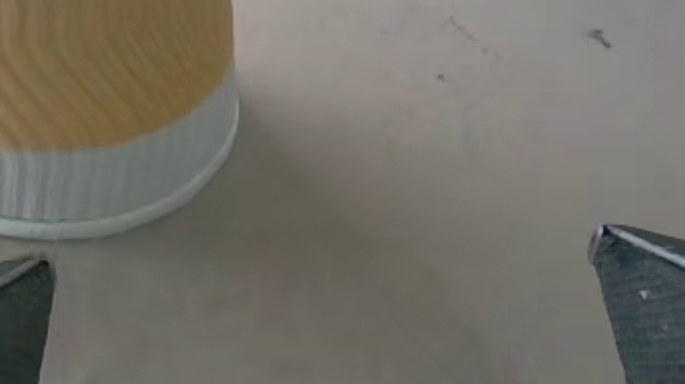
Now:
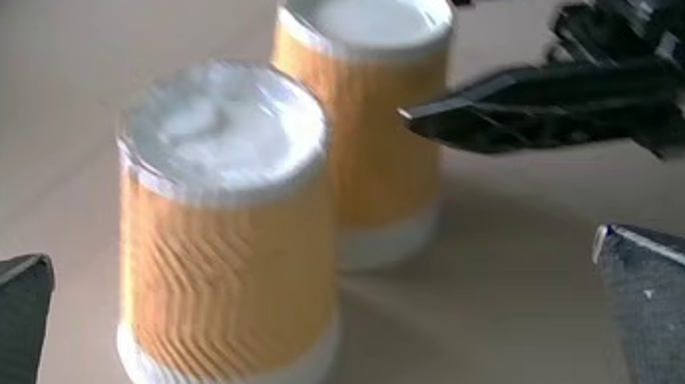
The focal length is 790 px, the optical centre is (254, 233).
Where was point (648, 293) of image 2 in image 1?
on the gripper
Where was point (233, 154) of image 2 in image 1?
out of view
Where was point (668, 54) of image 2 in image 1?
out of view
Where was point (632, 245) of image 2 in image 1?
on the gripper
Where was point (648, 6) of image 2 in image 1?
out of view
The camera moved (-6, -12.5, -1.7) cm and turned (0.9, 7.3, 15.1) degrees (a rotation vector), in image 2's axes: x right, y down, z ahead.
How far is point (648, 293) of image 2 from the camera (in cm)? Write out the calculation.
Same point in image 1: it moves with the camera, so can't triangulate
Estimated depth ≈ 9.0 cm
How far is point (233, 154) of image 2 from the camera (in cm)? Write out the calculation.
Same point in image 1: out of view, so can't triangulate
Estimated depth ≈ 20.1 cm
